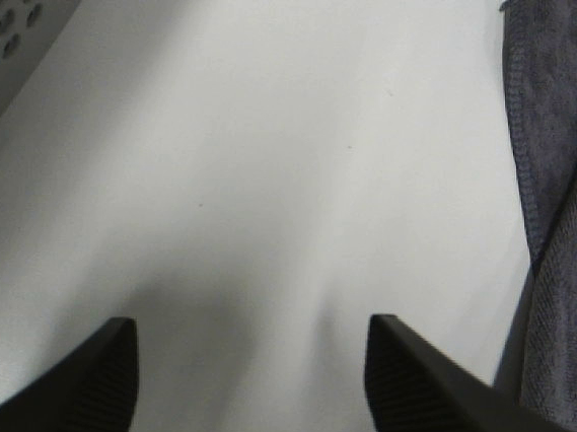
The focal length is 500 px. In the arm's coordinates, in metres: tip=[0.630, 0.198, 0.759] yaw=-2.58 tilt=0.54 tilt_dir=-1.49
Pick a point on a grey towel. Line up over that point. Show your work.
Grey towel: pixel (539, 51)
Going straight down, the gripper lands at: (217, 336)
Gap right in the picture ~ 0.145 m
Gap up in the picture ~ 0.118 m
Picture right, in the arm's axes = (cos(yaw), sin(yaw)) = (cos(-2.58), sin(-2.58)) = (-0.846, -0.533)
Picture up, in the arm's axes = (-sin(yaw), cos(yaw)) = (0.533, -0.846)
Move = gap right * picture right + gap up * picture up = 0.145 * (-0.846, -0.533) + 0.118 * (0.533, -0.846) = (-0.060, -0.177) m
Target = tip + move = (0.630, 0.198) + (-0.060, -0.177) = (0.570, 0.021) m
Length of the move = sqrt((-0.060)**2 + (-0.177)**2) = 0.187 m
Lined up before the move (within 0.02 m)? 0.187 >= 0.02, so no
